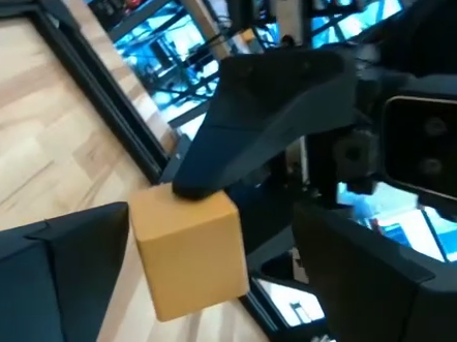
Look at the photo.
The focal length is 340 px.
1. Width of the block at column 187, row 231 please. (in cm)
2.9 centimeters
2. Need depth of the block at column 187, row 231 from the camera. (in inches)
3.6 inches
